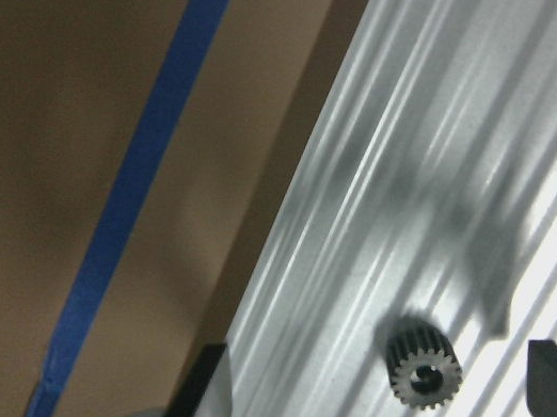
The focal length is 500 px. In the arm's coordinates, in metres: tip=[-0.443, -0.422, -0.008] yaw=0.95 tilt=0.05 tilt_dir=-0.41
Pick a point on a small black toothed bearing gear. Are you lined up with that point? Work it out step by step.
Small black toothed bearing gear: at (424, 367)
Where the gripper would land: (375, 353)
Gap right in the picture ~ 0.015 m
Gap up in the picture ~ -0.003 m
Picture right, in the arm's axes = (cos(yaw), sin(yaw)) = (cos(0.95), sin(0.95)) = (0.582, 0.813)
Picture up, in the arm's axes = (-sin(yaw), cos(yaw)) = (-0.813, 0.582)
Move = gap right * picture right + gap up * picture up = 0.015 * (0.582, 0.813) + (-0.003) * (-0.813, 0.582) = (0.011, 0.010) m
Goal = tip + move = (-0.443, -0.422) + (0.011, 0.010) = (-0.432, -0.412) m
Length of the move = sqrt(0.011**2 + 0.010**2) = 0.015 m
Lined up (within 0.02 m)? 0.015 < 0.02, so yes
